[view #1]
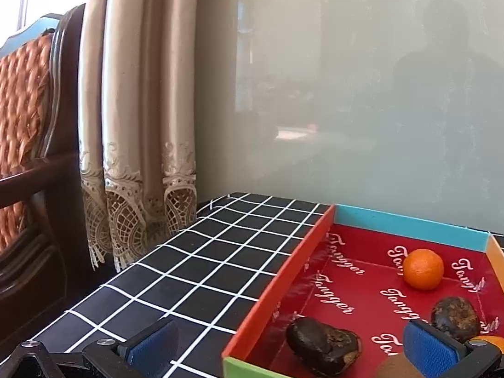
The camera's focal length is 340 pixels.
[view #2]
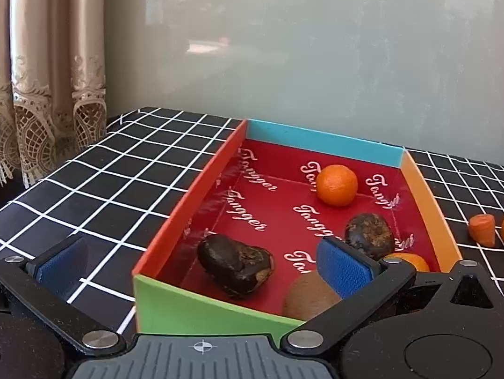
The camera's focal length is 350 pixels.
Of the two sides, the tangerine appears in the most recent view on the right.
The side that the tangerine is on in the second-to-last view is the right.
